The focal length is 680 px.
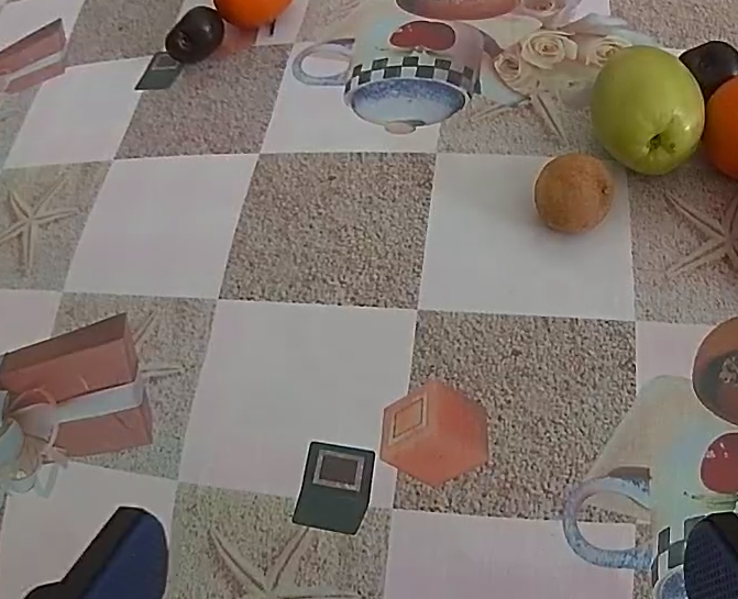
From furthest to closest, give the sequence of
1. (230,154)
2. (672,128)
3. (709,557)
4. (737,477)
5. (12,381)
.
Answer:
(230,154) > (12,381) > (672,128) > (737,477) > (709,557)

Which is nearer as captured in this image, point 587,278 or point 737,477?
point 737,477

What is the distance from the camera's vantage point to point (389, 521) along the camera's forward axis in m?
0.179

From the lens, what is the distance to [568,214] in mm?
198

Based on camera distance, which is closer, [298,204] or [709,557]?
[709,557]

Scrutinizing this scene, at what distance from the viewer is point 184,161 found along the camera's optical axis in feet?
0.838

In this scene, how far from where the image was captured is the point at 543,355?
19.4 centimetres

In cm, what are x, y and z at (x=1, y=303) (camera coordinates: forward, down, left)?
(24.1, 0.1, 14.7)

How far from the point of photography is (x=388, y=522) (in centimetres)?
17.9

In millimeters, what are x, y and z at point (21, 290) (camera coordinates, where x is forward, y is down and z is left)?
(241, -4, 137)

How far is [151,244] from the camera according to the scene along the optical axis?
239 mm

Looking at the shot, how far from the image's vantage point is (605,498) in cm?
17.0

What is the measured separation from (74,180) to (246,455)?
0.148 metres

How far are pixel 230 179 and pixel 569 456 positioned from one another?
155 millimetres

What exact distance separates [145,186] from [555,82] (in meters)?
0.163

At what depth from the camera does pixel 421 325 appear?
0.673 feet

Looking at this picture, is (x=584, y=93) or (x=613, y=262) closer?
(x=613, y=262)

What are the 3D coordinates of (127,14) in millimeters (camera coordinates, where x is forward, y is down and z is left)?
(312, -147, 127)

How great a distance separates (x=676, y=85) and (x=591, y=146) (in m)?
0.043

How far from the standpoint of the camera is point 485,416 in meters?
0.189

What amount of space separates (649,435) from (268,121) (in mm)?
179

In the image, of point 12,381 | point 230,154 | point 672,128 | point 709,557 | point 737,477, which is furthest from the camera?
point 230,154

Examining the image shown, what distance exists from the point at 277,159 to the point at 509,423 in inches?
5.08
